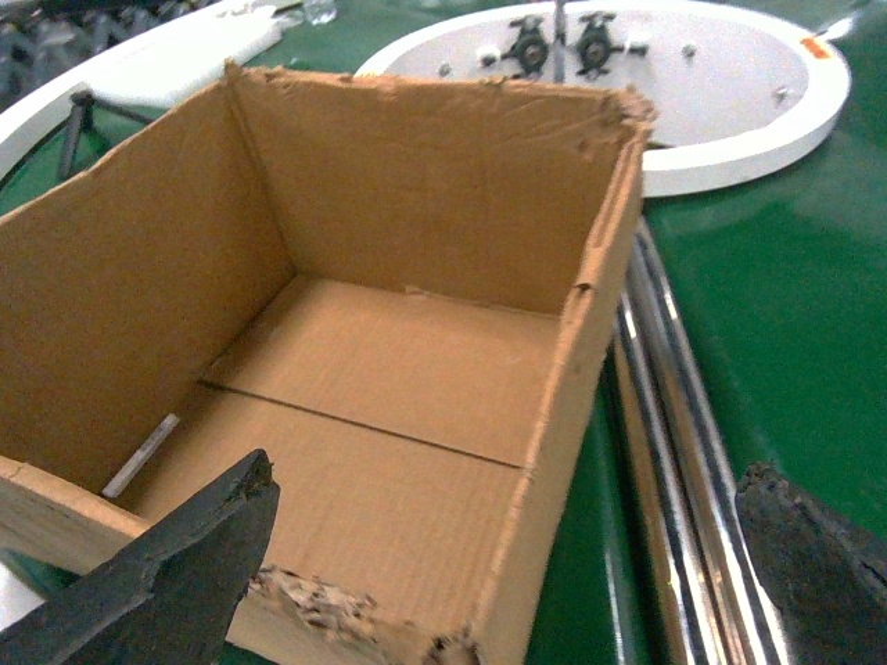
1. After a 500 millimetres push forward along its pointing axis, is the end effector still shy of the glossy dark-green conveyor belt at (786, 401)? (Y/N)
N
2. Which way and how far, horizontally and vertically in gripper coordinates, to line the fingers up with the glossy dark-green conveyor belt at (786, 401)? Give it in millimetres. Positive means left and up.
(-229, -169)
